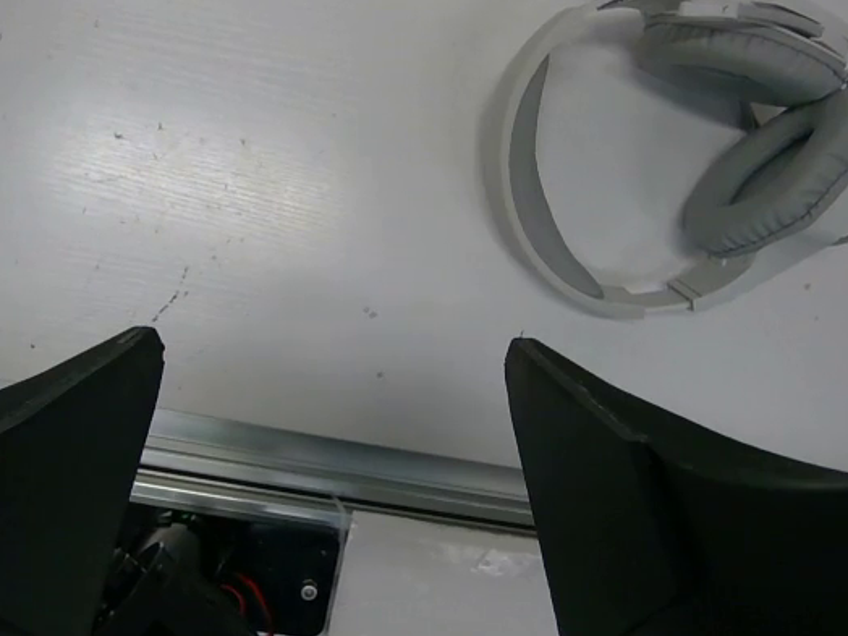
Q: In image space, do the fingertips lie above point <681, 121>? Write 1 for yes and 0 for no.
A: 0
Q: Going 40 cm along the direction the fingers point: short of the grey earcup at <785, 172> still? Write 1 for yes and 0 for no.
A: 0
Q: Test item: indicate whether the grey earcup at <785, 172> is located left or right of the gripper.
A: right
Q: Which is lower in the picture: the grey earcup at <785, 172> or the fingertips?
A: the fingertips
